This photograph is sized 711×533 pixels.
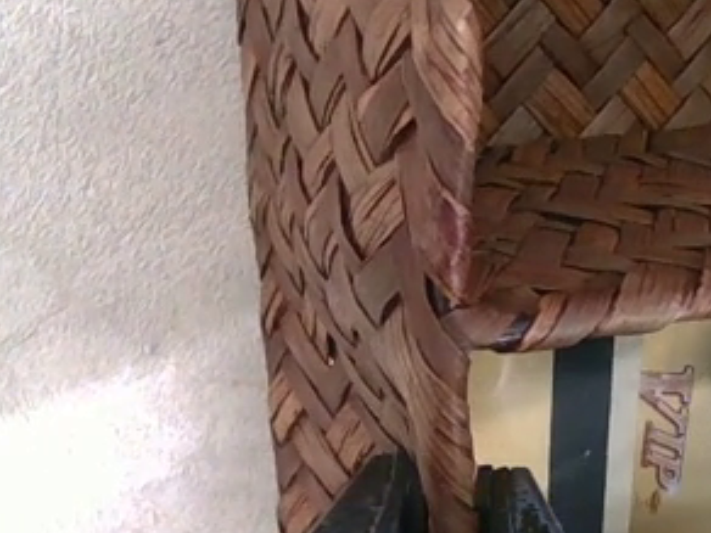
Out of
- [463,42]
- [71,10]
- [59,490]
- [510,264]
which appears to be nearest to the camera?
[463,42]

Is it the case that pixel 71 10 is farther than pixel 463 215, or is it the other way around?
pixel 71 10

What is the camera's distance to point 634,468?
0.20 meters

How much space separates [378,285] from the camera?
4.81 inches

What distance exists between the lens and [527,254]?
13.3 centimetres

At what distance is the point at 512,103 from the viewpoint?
179 mm

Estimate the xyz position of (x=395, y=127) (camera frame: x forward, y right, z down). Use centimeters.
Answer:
(11.2, 0.5, -1.5)

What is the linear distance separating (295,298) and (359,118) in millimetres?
40

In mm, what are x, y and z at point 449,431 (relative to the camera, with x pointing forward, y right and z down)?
(112, 10, 18)

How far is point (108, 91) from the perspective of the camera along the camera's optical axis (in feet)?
0.53

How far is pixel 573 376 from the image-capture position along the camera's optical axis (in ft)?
0.63

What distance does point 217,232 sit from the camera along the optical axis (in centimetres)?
17.3

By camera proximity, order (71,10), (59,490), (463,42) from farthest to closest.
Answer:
(59,490) → (71,10) → (463,42)

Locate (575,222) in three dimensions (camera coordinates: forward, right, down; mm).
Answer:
(144, 31, -6)

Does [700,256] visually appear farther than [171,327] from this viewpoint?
No

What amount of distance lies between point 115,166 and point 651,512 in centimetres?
12.4

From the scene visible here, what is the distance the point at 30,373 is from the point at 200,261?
31 mm

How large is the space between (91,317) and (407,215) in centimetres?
7.6

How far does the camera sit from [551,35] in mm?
178

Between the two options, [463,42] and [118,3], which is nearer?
[463,42]

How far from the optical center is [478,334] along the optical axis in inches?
4.37

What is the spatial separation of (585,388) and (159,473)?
7.7cm
